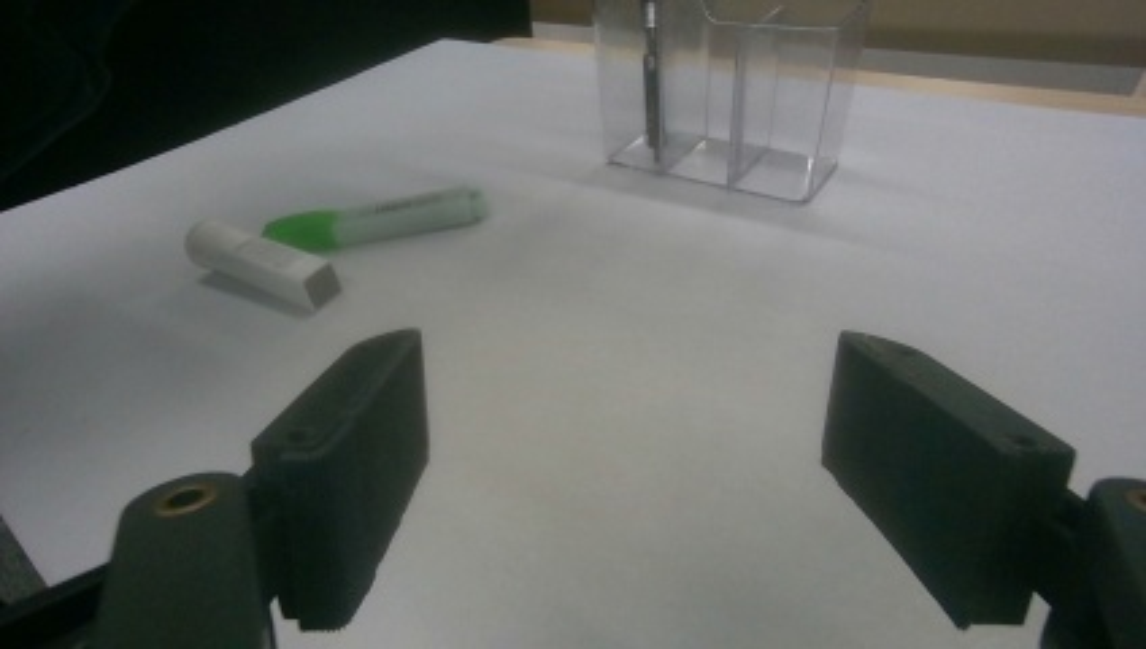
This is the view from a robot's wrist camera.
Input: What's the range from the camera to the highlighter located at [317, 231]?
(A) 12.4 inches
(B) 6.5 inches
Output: (A)
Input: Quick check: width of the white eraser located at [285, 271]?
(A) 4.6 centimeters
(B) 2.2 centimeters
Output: (B)
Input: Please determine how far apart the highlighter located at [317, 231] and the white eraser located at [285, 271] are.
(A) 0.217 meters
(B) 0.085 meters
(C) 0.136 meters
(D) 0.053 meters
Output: (D)
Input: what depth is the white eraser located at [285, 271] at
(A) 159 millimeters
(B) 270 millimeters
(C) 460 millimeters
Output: (B)
